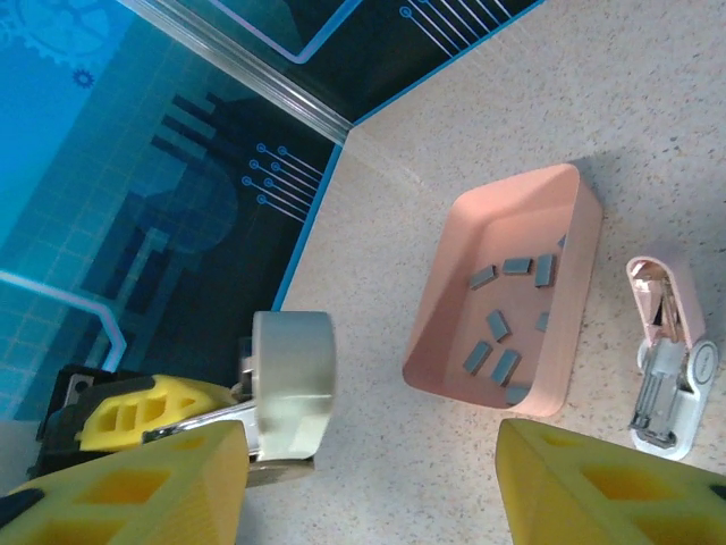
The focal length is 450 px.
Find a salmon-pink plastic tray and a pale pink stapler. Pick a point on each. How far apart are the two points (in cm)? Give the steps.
Salmon-pink plastic tray: pixel (517, 216), depth ~ 39.2 cm
Pale pink stapler: pixel (676, 358), depth ~ 22.7 cm
Offset across the image ~ 9.9 cm
Depth offset = 39.2 - 22.7 = 16.5 cm
Straight-line distance = sqrt(offset across the image**2 + depth offset**2) = sqrt(9.9**2 + 16.5**2) = 19.2 cm
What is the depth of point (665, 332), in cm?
23.1
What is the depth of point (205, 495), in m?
0.073
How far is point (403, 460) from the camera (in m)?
0.385
